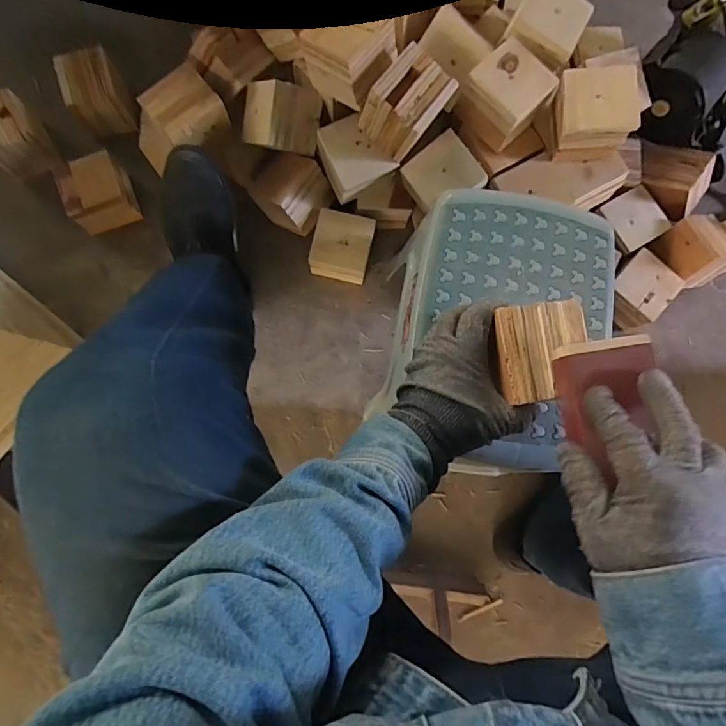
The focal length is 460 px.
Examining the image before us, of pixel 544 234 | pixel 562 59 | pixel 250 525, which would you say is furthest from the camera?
pixel 562 59

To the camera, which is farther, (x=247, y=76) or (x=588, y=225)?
(x=247, y=76)

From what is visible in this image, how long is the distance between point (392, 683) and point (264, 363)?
22.94 inches

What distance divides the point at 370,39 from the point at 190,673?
678mm

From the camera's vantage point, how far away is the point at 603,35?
81.2 cm

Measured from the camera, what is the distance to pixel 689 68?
0.708 metres

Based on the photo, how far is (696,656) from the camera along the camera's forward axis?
275mm

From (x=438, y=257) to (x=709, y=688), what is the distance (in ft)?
1.363

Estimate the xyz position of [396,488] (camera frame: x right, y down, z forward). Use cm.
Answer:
(2.5, 9.3, 33.7)

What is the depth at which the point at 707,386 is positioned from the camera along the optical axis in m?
0.822

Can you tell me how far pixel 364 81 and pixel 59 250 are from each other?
0.607m

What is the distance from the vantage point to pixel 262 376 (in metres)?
0.802

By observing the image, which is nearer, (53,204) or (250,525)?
(250,525)

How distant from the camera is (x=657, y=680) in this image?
0.287 m

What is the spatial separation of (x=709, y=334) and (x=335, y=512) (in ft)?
2.796

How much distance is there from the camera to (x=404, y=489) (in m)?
0.345

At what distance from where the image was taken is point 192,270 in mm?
559

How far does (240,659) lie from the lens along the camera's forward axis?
230 millimetres

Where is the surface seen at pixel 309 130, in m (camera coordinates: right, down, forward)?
(-0.083, -0.360, 0.706)

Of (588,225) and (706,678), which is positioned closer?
(706,678)

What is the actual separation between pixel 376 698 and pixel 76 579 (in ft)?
0.670

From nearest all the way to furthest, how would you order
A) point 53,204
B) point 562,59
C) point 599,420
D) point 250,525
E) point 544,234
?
point 250,525, point 599,420, point 544,234, point 562,59, point 53,204

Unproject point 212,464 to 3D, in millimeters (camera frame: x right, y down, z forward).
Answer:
(-108, 73, 327)
